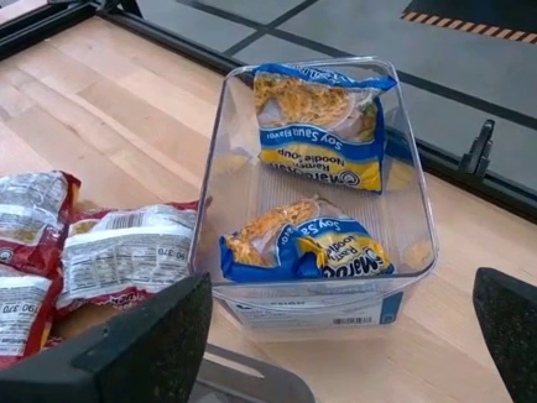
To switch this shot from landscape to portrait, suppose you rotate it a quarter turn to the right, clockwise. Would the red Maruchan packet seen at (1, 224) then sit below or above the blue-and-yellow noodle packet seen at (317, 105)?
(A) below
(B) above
B
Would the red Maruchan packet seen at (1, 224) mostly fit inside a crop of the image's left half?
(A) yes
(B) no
A
